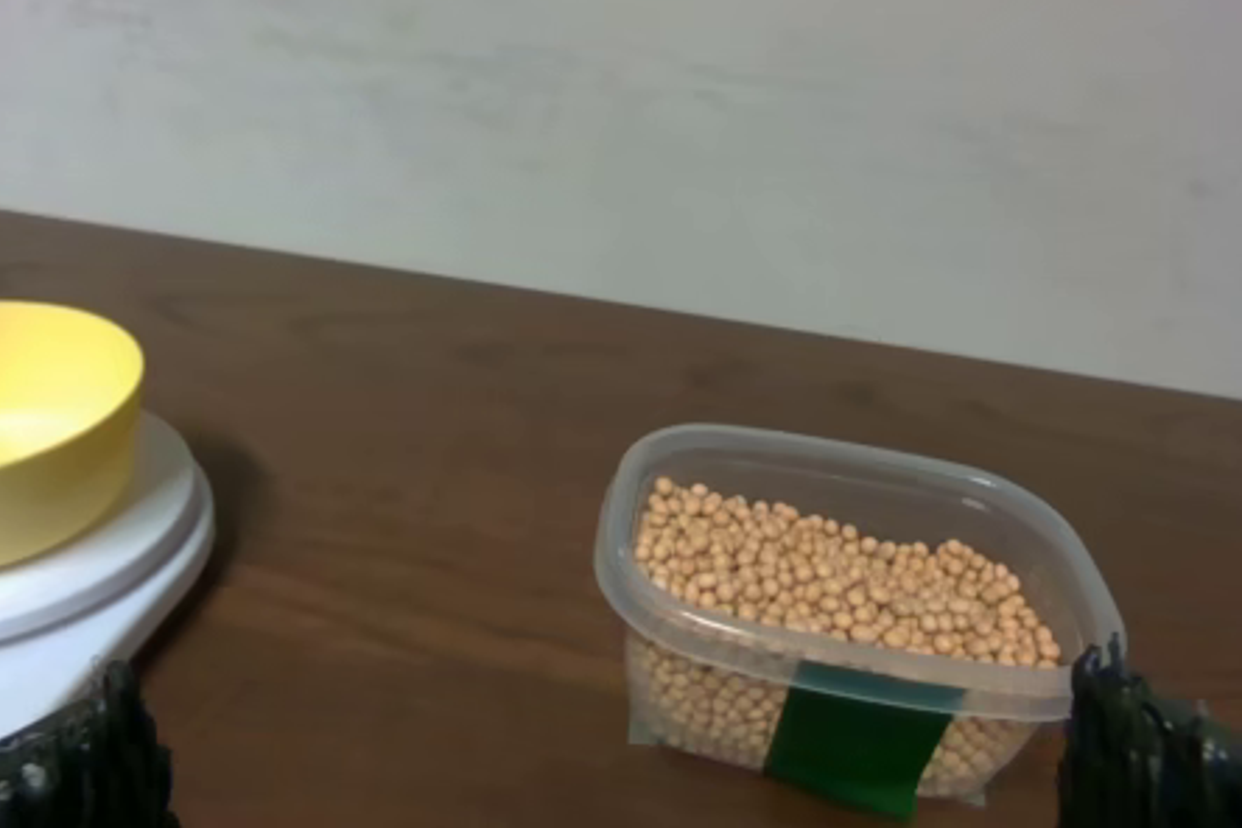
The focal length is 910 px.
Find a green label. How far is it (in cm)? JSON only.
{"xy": [857, 745], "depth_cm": 26.4}
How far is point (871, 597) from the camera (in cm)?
27.1
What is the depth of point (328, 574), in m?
0.356
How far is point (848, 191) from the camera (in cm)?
55.5
